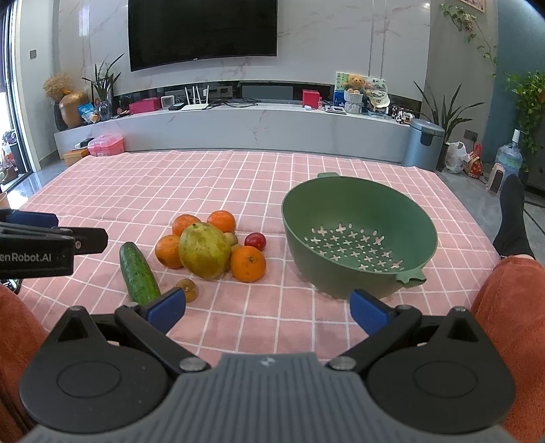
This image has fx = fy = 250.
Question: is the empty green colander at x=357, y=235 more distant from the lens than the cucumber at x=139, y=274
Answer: yep

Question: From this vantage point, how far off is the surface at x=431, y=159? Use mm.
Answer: It's about 1318 millimeters away.

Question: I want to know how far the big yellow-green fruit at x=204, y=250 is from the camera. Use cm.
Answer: Somewhere near 27.3 centimeters.

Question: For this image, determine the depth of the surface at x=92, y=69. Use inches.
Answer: Approximately 61.9 inches.

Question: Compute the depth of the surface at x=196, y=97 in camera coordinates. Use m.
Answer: It's about 1.749 meters away.

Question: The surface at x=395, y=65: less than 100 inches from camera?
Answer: yep

